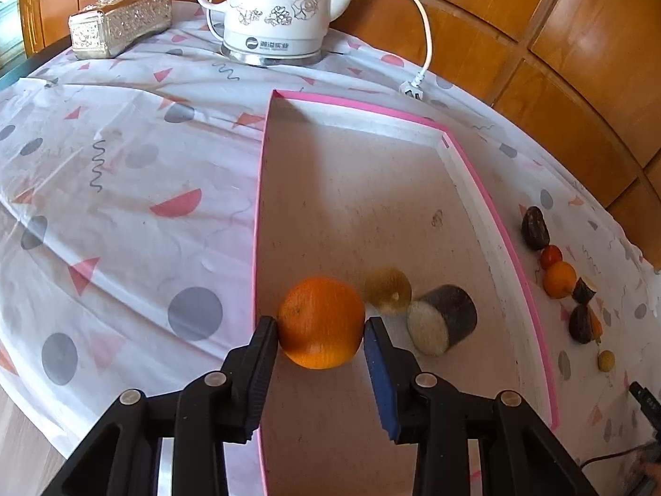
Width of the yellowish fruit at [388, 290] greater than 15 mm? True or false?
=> True.
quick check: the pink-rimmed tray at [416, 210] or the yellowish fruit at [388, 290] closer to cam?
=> The yellowish fruit.
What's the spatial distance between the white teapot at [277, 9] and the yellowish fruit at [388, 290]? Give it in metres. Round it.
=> 0.34 m.
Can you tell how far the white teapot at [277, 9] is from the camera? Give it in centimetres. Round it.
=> 26 cm.
